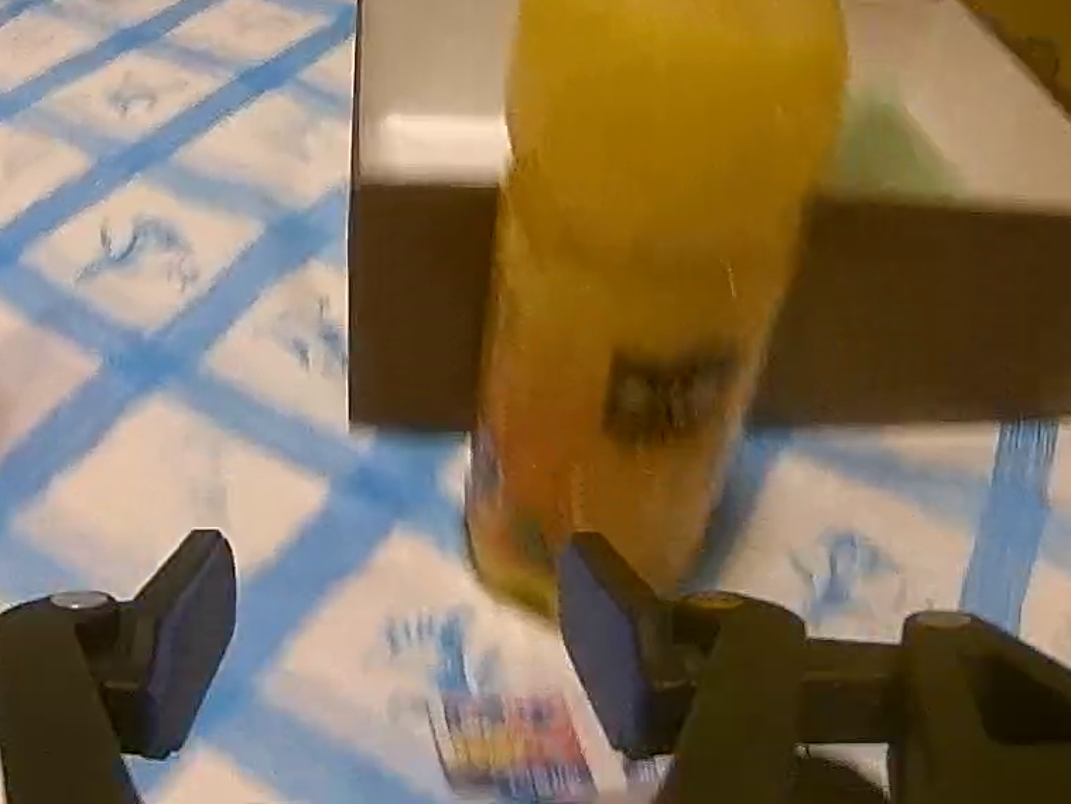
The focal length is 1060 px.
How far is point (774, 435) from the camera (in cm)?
41.1
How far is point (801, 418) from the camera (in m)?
0.41
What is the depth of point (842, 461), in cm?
40.2
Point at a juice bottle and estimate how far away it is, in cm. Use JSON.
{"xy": [654, 194], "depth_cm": 24.3}
